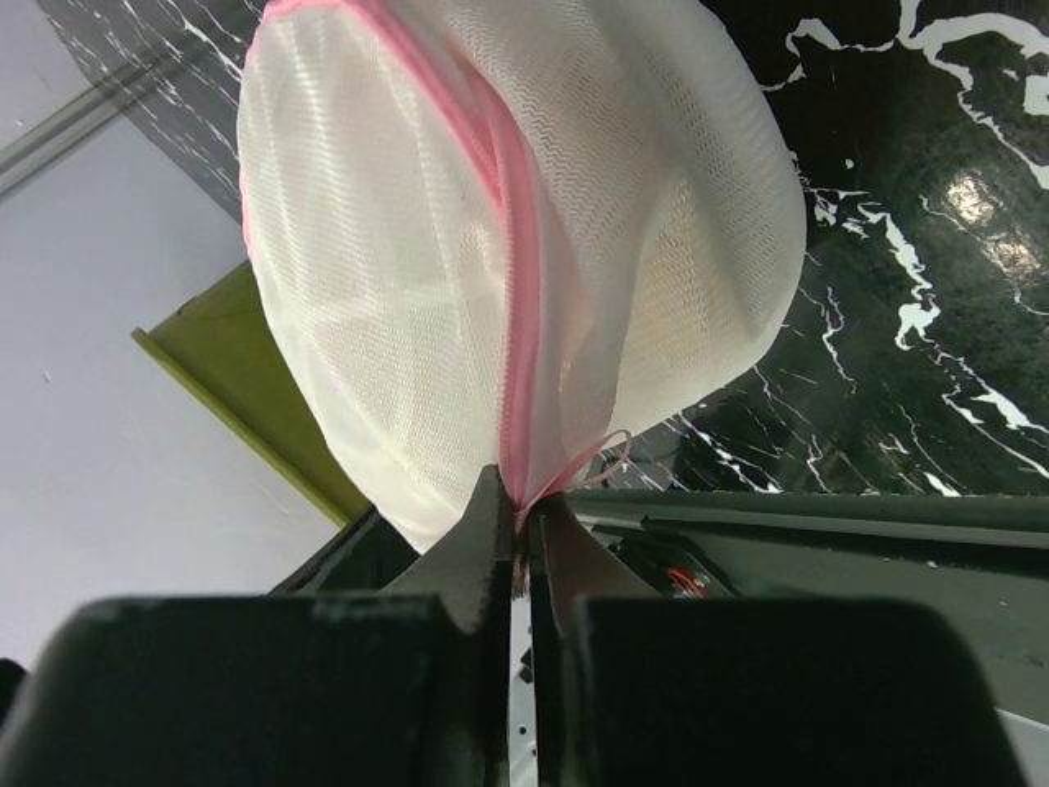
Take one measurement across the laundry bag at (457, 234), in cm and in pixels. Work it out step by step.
Physical size: about 13.4 cm
Endpoints: (264, 307), (771, 118)
Size in the image = sqrt((771 - 264)^2 + (307 - 118)^2) = 541 px
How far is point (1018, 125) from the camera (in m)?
0.130
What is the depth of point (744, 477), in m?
0.345
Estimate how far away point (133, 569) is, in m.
0.734
